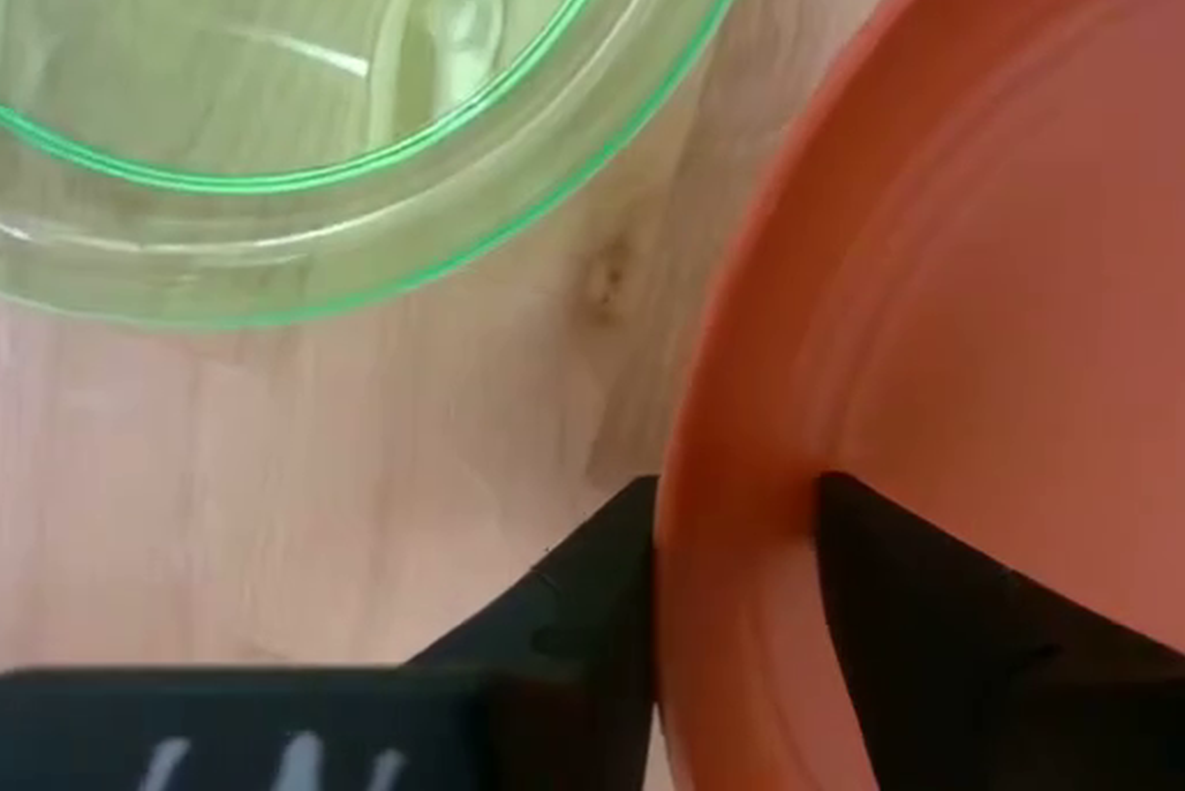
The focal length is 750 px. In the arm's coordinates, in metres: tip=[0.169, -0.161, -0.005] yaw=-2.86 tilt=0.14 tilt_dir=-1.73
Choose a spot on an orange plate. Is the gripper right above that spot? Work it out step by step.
Orange plate: pixel (1057, 310)
Going straight down, the gripper lands at: (734, 514)
Error right in the picture ≈ 0.042 m
Error up in the picture ≈ 0.030 m
Picture right, in the arm's axes = (cos(yaw), sin(yaw)) = (cos(-2.86), sin(-2.86)) = (-0.961, -0.278)
Picture up, in the arm's axes = (-sin(yaw), cos(yaw)) = (0.278, -0.961)
Move = error right · picture right + error up · picture up = 0.042 · (-0.961, -0.278) + 0.030 · (0.278, -0.961) = (-0.032, -0.041) m
Target = tip + move = (0.169, -0.161) + (-0.032, -0.041) = (0.137, -0.202) m
Distance to move = √((-0.032)² + (-0.041)²) = 0.052 m
Lined up (within 0.02 m)? 0.052 ≥ 0.02, so no
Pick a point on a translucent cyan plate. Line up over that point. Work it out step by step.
Translucent cyan plate: pixel (236, 141)
Going straight down, the gripper lands at: (734, 514)
Error right in the picture ≈ -0.070 m
Error up in the picture ≈ 0.054 m
Picture right, in the arm's axes = (cos(yaw), sin(yaw)) = (cos(-2.86), sin(-2.86)) = (-0.961, -0.278)
Picture up, in the arm's axes = (-sin(yaw), cos(yaw)) = (0.278, -0.961)
Move = error right · picture right + error up · picture up = -0.070 · (-0.961, -0.278) + 0.054 · (0.278, -0.961) = (0.082, -0.032) m
Target = tip + move = (0.169, -0.161) + (0.082, -0.032) = (0.251, -0.193) m
Distance to move = √(0.082² + (-0.032)²) = 0.088 m
Already lined up (within 0.02 m)? 0.088 ≥ 0.02, so no
